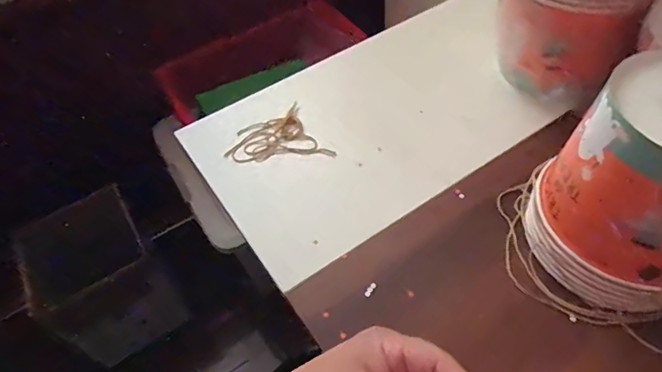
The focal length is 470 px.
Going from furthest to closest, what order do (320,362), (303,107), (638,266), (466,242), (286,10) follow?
1. (286,10)
2. (303,107)
3. (466,242)
4. (638,266)
5. (320,362)

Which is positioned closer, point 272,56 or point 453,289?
point 453,289

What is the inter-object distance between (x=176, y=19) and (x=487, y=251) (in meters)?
0.776

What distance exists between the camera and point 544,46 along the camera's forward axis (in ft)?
1.769

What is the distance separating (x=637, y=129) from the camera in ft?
1.094

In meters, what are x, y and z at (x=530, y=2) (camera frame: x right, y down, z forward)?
(0.227, -0.209, 0.533)

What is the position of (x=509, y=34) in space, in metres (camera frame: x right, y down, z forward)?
(0.221, -0.187, 0.581)

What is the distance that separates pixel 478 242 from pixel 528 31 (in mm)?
259

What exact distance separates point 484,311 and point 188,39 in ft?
2.799

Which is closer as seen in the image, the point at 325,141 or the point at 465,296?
the point at 465,296

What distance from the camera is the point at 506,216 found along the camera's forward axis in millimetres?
501

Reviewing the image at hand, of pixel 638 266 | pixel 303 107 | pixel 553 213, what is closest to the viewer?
pixel 638 266

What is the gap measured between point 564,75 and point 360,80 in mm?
254

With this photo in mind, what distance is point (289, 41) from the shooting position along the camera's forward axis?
1.221 metres

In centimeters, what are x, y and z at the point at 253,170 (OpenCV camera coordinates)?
(-9.5, -1.9, 57.1)

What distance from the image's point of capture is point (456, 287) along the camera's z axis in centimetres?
46.3

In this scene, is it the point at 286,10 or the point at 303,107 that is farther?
the point at 286,10

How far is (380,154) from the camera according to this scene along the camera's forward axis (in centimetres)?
56.2

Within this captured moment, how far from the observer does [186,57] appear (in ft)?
3.394

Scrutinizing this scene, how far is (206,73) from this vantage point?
1.100 metres

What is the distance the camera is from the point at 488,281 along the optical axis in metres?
0.462

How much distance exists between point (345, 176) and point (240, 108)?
0.595 feet

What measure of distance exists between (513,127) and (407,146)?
141mm
